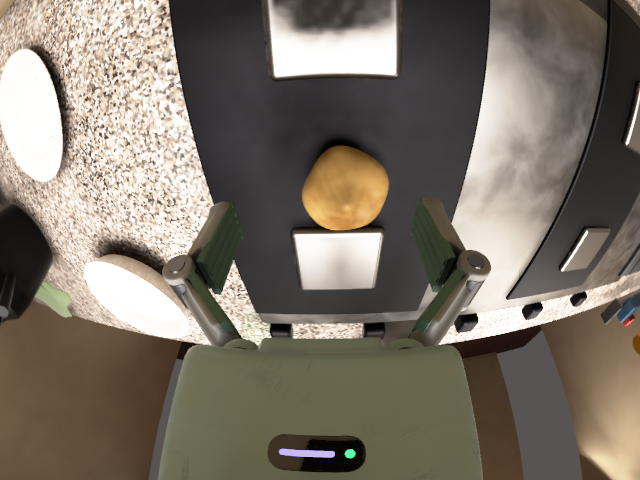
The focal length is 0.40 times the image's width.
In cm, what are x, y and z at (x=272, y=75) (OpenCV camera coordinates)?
(-3.1, -10.8, 14.1)

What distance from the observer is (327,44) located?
0.13 metres

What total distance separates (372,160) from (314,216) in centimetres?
6.1

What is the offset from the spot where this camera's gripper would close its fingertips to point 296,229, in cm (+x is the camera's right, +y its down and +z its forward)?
(-2.5, 0.3, 9.9)

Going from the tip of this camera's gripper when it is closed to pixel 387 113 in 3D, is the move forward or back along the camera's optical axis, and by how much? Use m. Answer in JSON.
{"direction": "forward", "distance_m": 0.032}

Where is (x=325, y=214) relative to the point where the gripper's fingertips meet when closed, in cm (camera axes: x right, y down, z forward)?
(0.1, -0.6, 5.0)

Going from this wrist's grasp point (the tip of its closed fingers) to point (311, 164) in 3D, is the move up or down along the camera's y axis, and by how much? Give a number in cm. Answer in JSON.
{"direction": "up", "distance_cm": 4.8}

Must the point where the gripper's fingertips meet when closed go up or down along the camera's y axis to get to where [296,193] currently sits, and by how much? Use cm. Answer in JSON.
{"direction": "up", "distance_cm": 2.7}

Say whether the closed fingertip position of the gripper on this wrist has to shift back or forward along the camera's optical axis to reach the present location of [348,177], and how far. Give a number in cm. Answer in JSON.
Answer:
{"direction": "forward", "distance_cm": 3.6}

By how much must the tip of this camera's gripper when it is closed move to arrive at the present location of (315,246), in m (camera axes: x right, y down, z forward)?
(-0.007, 0.019, 0.105)

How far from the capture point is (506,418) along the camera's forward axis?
217.1 centimetres

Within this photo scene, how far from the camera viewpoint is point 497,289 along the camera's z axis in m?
0.32

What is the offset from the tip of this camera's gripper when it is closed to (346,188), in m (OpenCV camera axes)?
(0.015, -0.022, 0.036)

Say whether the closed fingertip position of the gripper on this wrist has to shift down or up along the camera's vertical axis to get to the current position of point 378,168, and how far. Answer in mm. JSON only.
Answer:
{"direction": "up", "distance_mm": 39}

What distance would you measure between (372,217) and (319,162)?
5.9 cm

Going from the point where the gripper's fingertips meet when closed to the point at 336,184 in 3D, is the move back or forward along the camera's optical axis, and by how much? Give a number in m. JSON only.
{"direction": "forward", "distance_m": 0.038}

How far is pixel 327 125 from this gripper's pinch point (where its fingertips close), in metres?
0.08

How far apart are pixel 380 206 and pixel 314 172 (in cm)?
5.7

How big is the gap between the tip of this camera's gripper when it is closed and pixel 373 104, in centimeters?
9.7

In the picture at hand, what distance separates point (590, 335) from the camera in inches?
54.53
